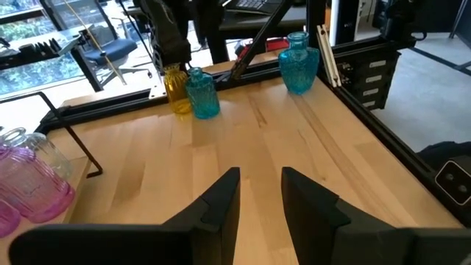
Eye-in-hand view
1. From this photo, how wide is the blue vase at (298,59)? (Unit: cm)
8.5
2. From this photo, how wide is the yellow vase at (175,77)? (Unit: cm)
4.3
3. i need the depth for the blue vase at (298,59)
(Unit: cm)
50.0
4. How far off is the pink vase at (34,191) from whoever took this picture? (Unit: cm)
31.1
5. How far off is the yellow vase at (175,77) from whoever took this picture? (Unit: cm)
52.4
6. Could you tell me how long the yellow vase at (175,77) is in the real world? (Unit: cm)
11.3
